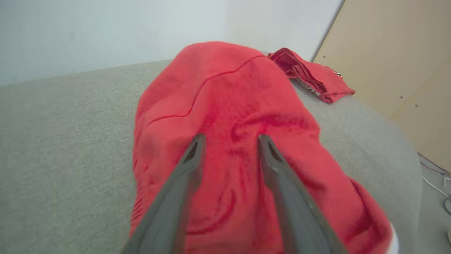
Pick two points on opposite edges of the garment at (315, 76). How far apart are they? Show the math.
Actual size ≈ 17.6 cm
Edges: (277, 50), (343, 95)
Size in the image = √((343 − 277)² + (95 − 50)²) = 80 px
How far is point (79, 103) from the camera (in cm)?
19.7
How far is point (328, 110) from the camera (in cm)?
32.9
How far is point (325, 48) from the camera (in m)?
1.028
